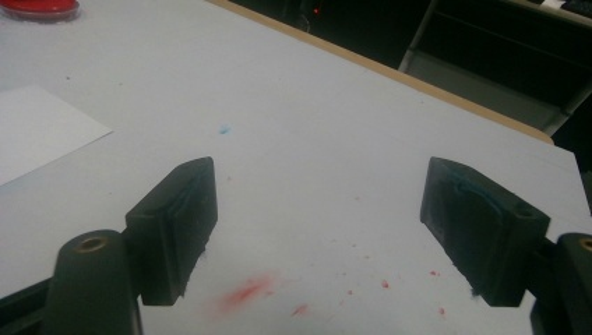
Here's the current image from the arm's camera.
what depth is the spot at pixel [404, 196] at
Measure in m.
0.255m
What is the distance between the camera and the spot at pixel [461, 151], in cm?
32.7cm
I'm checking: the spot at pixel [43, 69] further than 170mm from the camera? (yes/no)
Yes
